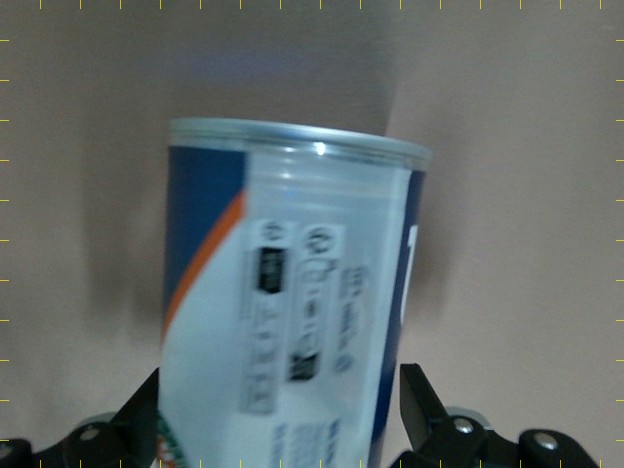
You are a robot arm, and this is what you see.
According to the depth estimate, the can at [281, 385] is 99mm from the camera.
